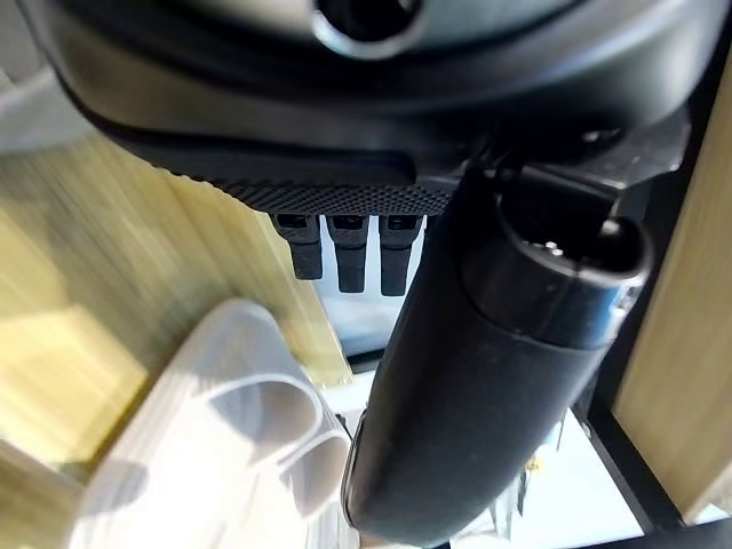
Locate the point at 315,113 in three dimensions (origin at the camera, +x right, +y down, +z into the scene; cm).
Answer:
(-0.9, -2.3, 4.6)

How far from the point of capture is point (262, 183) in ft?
0.215

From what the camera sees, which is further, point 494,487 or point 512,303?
point 494,487

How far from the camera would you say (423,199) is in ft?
0.253

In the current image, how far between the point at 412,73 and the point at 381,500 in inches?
3.23

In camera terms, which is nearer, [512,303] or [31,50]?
[512,303]

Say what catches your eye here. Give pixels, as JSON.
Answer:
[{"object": "ribbed pale slipper", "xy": [219, 435]}]

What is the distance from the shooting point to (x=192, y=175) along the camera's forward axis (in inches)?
2.31

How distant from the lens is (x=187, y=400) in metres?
0.199

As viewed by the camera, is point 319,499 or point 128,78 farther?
point 319,499

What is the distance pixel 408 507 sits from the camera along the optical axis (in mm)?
77

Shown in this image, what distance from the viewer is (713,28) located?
40 mm

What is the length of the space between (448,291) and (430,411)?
23mm

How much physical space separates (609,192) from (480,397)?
35 millimetres

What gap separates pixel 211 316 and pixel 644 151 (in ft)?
0.860

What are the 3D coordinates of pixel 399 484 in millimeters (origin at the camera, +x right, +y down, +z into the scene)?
(3, 42, 74)

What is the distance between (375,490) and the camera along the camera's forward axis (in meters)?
0.078

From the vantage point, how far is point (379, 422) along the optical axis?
0.070 meters
